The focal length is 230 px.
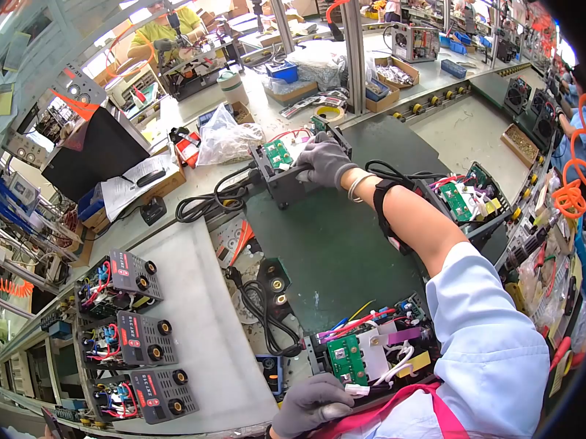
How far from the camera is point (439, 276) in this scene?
21.8cm

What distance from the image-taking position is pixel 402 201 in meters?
0.304

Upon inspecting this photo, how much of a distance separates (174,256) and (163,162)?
0.402 m

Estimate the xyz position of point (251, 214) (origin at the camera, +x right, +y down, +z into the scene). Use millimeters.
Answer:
(-107, -13, 576)

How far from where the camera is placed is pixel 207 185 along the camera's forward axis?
0.668 m

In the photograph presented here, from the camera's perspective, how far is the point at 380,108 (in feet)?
2.288

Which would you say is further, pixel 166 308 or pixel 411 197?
pixel 166 308

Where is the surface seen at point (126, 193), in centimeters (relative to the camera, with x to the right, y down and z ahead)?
(-59.2, -9.1, 64.2)

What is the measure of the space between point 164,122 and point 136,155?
0.463 metres

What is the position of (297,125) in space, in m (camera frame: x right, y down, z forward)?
(0.020, -0.322, 0.722)

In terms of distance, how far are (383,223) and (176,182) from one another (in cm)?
64.3

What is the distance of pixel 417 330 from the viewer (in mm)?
309

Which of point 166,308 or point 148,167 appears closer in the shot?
point 166,308

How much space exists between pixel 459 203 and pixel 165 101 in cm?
155.8

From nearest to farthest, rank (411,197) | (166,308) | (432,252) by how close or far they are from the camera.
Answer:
(432,252) → (411,197) → (166,308)

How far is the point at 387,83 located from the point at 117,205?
110.7 cm

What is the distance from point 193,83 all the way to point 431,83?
1.356 meters

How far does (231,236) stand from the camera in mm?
630

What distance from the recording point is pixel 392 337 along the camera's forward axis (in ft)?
0.979

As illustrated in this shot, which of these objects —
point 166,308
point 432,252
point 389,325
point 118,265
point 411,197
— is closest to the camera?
point 432,252

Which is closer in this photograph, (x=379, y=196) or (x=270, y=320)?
(x=379, y=196)

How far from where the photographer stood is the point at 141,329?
34.9 cm

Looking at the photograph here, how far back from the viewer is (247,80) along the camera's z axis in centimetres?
107.4
